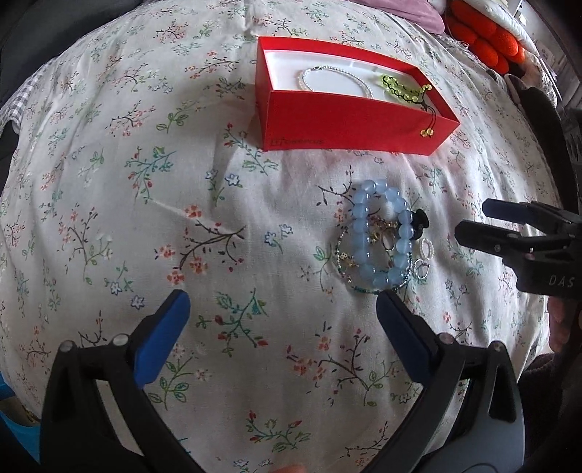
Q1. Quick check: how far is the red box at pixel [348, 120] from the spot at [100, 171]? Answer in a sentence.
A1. The red box at pixel [348, 120] and the spot at [100, 171] sit about 20.7 cm from each other.

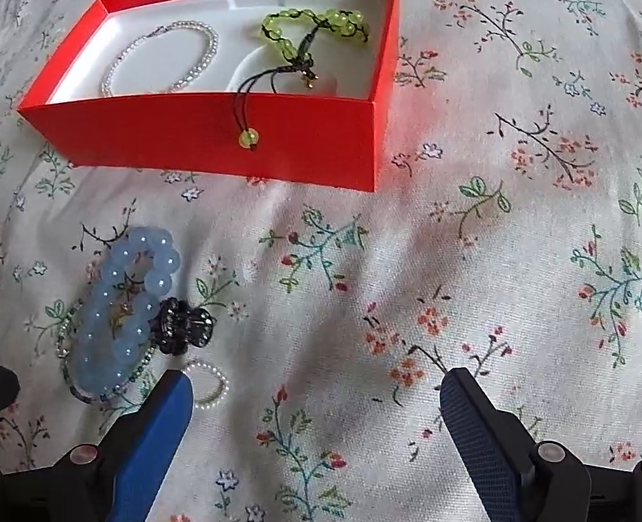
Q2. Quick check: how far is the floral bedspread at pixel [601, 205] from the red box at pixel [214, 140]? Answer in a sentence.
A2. The floral bedspread at pixel [601, 205] and the red box at pixel [214, 140] sit about 16.8 cm from each other.

